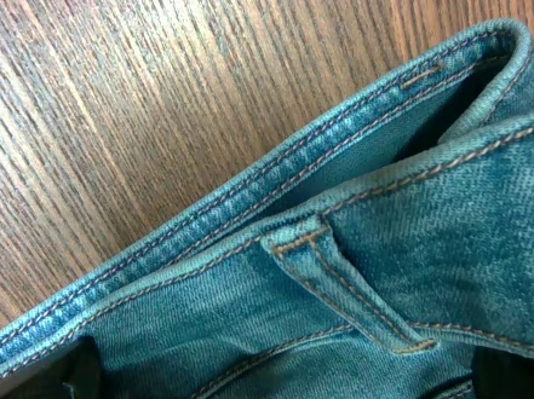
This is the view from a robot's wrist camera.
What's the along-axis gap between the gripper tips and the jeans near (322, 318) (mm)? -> 9 mm
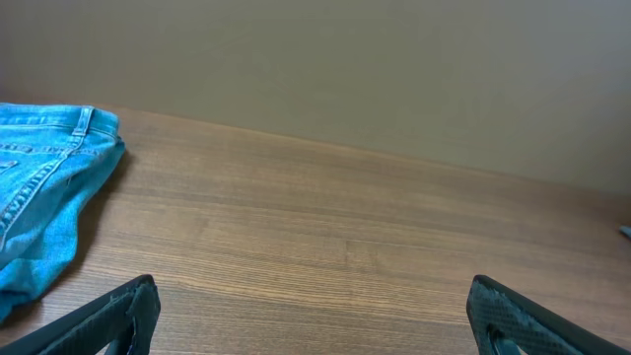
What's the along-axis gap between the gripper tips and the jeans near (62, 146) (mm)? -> 252 mm
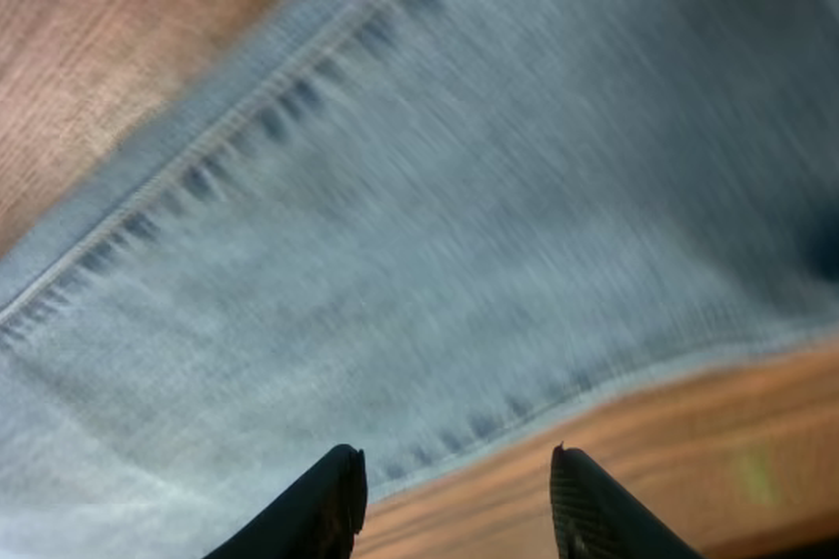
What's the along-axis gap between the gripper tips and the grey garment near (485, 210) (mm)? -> 66 mm
